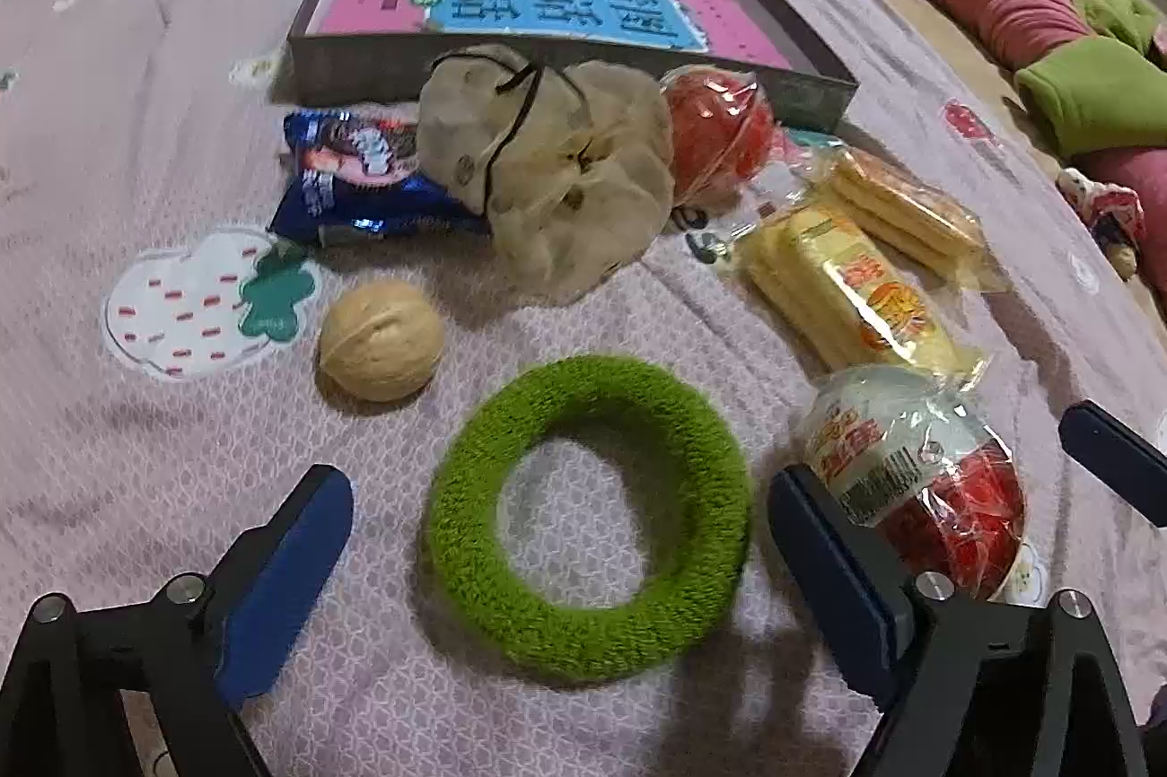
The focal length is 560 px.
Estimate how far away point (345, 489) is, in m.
0.110
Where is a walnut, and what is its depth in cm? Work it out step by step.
Pixel: (381, 340)
Opposite edges: (353, 395), (409, 283)
Apparent size = sqrt((409 - 353)^2 + (395 - 283)^2) = 125 px
Physical size: about 3.3 cm
Depth = focal length * physical size / apparent size = 560 * 3.3 / 125 = 14.8 cm
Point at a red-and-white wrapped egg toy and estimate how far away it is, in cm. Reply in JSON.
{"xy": [920, 479], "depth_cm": 9.6}
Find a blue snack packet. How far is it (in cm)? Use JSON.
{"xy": [355, 178], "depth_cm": 15.8}
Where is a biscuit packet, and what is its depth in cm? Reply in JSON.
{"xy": [902, 210], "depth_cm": 20.2}
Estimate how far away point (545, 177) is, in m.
0.151
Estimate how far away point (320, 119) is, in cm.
18.3
